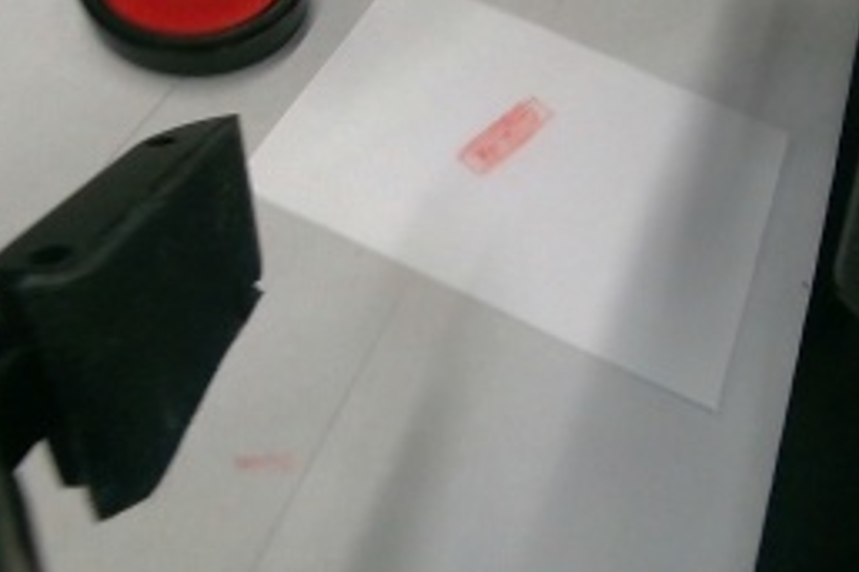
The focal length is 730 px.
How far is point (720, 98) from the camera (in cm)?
25.1
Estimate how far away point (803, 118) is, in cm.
25.3
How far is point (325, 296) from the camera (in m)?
0.194
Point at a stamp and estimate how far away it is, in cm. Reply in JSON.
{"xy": [523, 118], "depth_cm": 23.3}
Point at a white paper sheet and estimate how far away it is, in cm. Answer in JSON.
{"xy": [479, 148], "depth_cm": 22.5}
